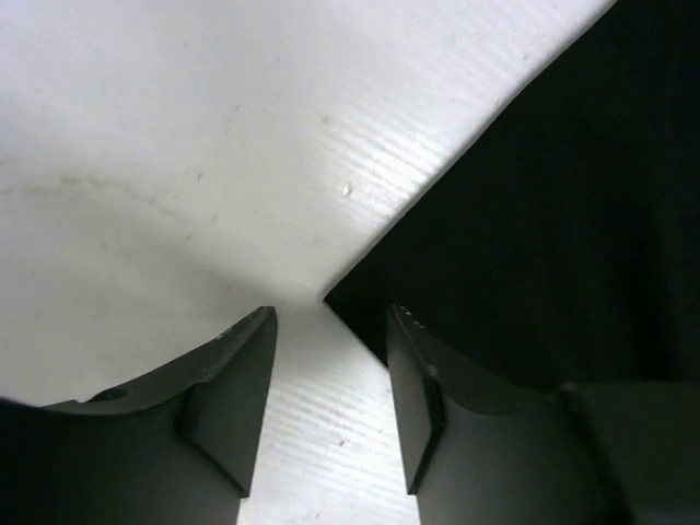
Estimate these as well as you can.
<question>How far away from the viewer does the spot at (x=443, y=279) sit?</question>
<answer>166 mm.</answer>
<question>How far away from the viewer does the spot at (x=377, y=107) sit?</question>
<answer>151 mm.</answer>
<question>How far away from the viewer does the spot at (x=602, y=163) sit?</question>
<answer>172 mm.</answer>
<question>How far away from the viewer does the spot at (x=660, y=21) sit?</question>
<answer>167 mm.</answer>
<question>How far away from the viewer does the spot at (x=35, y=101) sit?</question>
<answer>128 mm.</answer>
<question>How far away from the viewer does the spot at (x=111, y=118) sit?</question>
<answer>133 mm.</answer>
